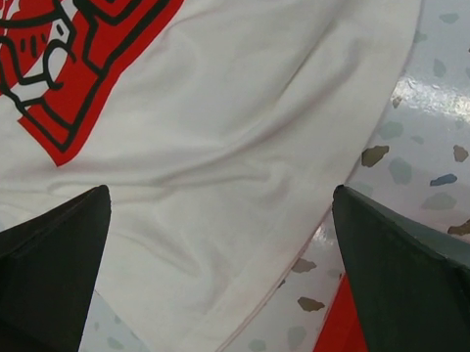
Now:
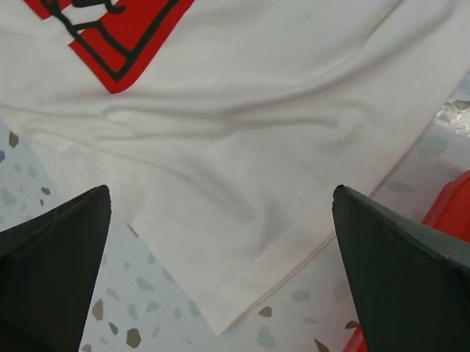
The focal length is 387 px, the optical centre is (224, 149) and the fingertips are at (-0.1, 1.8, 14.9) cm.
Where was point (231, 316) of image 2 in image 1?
out of view
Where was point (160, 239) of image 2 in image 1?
[121, 300]
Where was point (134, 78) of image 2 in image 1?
[78, 149]
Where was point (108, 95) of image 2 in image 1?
[53, 169]
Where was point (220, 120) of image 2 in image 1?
[159, 184]
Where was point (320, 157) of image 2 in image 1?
[255, 210]
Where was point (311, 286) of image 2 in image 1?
[265, 335]
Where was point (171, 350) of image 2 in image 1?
out of view
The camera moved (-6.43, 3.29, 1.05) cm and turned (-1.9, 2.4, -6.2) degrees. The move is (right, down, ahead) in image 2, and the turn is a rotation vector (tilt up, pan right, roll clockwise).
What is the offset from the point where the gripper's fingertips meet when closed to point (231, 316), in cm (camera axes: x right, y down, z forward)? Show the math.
Same point in image 1: out of view, so can't triangulate
Estimated depth ≈ 31.3 cm
Right of the camera = (x - centre x) × depth / focal length = (231 - 224) × 31.3 / 387 = 0.6 cm
Down from the camera = (y - centre y) × depth / focal length = (316 - 149) × 31.3 / 387 = 13.5 cm
From the fingertips = (right, down, depth) - fingertips = (0.6, 13.5, 31.3) - (-0.1, 1.8, 14.9) = (0.7, 11.7, 16.4) cm
Between the fingers? no
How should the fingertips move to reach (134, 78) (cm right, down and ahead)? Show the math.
Same point in image 1: (78, 149)
Lens distortion: small
With the camera's turn undone = (78, 149) rotated by (1.9, -2.4, 6.2) degrees = (61, 119)
Shift in x = 61 - 134 = -73 px
Pixels from centre = 61 - 224 = -163 px
Depth = (focal length × move right - pixels from centre × move ahead) / shift = (387 × (-6.43) - (-163) × 1.05) / (-73) = (-2488.41 - (-171.15)) / (-73) = -2317.26 / (-73) = 31.7 cm
Right of the camera = (x - centre x) × depth / focal length = (134 - 224) × 31.7 / 387 = -7.4 cm
Down from the camera = (y - centre y) × depth / focal length = (78 - 149) × 31.7 / 387 = -5.8 cm
From the fingertips = (right, down, depth) - fingertips = (-7.4, -5.8, 31.7) - (-0.1, 1.8, 14.9) = (-7.3, -7.6, 16.8) cm
Between the fingers? no
